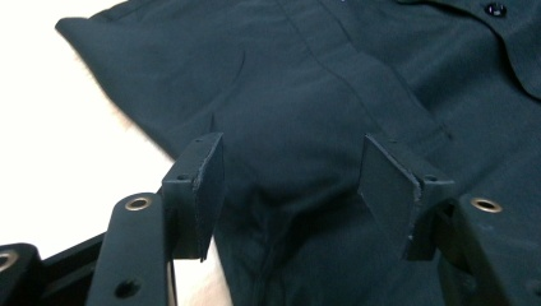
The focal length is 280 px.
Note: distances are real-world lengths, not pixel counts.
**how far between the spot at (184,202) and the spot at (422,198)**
6.3 centimeters

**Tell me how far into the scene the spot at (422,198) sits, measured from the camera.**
7.1 centimeters

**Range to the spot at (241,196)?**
14.3 centimeters

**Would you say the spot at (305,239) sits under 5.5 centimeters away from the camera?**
no

